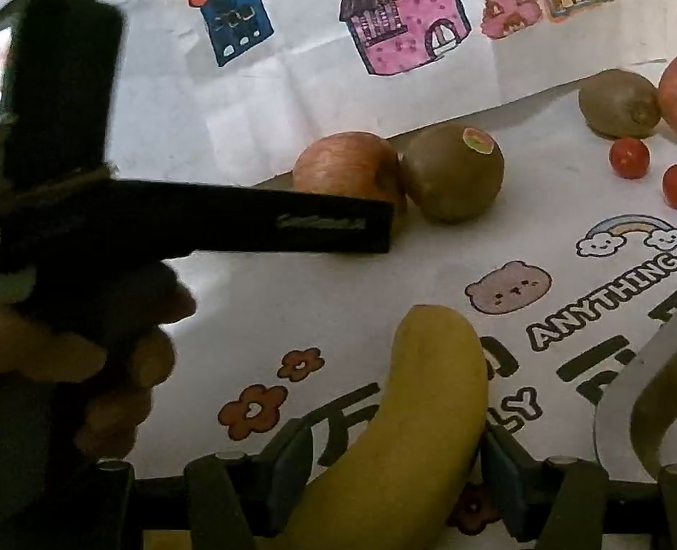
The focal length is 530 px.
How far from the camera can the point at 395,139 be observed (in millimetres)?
331

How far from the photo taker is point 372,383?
21.3cm

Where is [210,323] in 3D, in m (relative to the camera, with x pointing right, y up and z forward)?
(-0.071, -0.026, 0.291)

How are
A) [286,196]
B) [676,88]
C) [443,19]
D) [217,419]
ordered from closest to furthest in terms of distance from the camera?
[286,196], [217,419], [676,88], [443,19]

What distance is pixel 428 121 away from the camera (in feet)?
1.079

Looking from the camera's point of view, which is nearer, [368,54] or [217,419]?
[217,419]

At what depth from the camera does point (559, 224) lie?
263 millimetres

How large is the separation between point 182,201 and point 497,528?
13.3cm

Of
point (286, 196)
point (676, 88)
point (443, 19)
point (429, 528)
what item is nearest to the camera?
point (429, 528)

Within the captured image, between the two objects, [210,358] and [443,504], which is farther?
[210,358]

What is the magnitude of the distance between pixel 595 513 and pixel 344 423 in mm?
138

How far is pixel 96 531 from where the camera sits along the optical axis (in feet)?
0.216

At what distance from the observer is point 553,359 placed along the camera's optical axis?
0.190 metres

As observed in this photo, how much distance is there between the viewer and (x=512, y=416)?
17.5 centimetres

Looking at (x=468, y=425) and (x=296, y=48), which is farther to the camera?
(x=296, y=48)

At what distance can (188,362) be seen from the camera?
0.881ft

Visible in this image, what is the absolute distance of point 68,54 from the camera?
12.0 centimetres

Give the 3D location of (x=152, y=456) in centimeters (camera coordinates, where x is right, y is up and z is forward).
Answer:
(-8.5, -7.9, 21.9)

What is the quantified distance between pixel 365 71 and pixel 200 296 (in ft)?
0.552

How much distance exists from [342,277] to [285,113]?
0.106m

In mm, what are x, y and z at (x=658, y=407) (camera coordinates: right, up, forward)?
(102, -42, 145)

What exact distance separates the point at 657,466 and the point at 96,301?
0.176 meters

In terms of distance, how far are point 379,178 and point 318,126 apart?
0.063m
